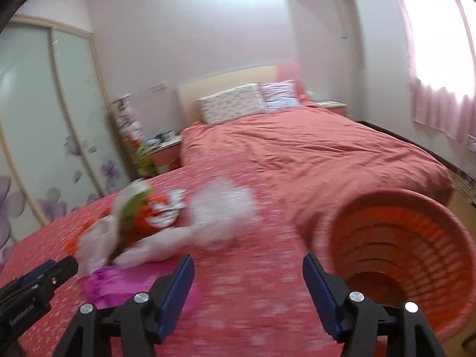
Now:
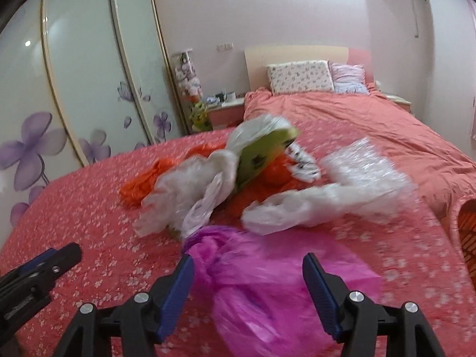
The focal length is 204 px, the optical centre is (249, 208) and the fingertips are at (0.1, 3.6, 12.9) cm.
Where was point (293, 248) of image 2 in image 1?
[148, 276]
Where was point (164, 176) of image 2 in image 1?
[80, 237]
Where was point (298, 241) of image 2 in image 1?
[152, 271]
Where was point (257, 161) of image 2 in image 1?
[127, 219]
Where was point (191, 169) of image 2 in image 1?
[94, 230]
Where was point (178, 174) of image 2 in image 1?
[88, 235]
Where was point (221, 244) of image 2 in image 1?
[100, 279]
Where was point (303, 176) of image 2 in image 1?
[159, 223]
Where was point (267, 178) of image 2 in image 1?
[138, 229]
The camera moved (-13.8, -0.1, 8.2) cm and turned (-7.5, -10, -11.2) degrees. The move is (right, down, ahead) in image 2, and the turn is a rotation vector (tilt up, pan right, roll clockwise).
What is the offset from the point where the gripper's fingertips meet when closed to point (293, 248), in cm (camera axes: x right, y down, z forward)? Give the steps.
Match in image 1: (148, 276)
Lens distortion: too large to triangulate
Depth by eye ~ 16.3 cm
Right of the camera ~ 3.7 cm
Down from the camera ~ 3.3 cm
Offset = (right, down, depth) - fingertips = (3.7, 3.3, 16.3) - (0.1, 3.6, 12.9) = (3.6, -0.3, 3.4) cm
Between the fingers? no
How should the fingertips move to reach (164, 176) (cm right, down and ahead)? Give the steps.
Match in image 1: (80, 237)
Lens distortion: too large to triangulate
Depth by eye ~ 21.2 cm
Right of the camera ~ -9.6 cm
Down from the camera ~ -3.5 cm
Offset = (right, down, depth) - fingertips = (-9.6, -3.5, 21.2) - (0.1, 3.6, 12.9) = (-9.7, -7.1, 8.3) cm
Between the fingers? no
